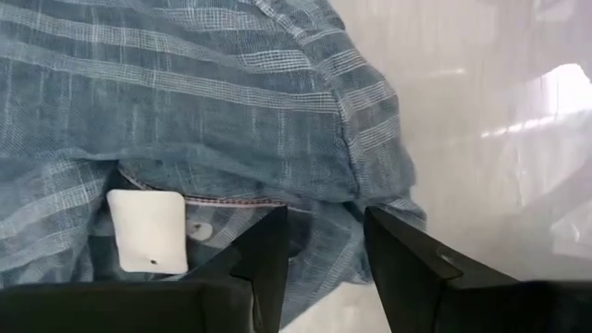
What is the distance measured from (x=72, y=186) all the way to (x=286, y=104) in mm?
93

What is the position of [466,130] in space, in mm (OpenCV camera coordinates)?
(100, -23, 177)

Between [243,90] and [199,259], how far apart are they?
3.14 inches

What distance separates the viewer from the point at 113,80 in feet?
0.386

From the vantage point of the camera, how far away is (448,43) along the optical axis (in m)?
0.172

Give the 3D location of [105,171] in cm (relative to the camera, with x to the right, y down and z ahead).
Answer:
(-8.1, 0.1, 12.5)

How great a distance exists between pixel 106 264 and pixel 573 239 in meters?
0.269

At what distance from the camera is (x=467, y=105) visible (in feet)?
0.578

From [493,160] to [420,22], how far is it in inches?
3.66

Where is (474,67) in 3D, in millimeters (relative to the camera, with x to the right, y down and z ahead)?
(104, -60, 175)

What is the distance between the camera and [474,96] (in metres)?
0.176

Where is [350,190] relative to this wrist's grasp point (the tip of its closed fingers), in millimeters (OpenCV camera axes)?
(11, -10, 15)

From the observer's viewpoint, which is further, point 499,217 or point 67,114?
point 499,217

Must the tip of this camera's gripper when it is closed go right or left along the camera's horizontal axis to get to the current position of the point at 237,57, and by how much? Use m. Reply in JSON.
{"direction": "left", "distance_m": 0.036}

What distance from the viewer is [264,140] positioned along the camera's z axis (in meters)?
0.123

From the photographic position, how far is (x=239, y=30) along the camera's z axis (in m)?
0.126

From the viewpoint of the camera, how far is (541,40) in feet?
0.581

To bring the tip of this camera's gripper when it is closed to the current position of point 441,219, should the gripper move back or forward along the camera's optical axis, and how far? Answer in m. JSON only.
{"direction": "forward", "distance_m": 0.071}

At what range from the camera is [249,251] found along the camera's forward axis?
0.232ft

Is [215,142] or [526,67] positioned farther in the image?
[526,67]

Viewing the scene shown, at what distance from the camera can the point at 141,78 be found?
11.9 centimetres

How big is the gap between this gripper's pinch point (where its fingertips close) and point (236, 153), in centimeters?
4.6

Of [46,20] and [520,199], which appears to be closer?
[46,20]

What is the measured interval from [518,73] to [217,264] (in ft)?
0.665
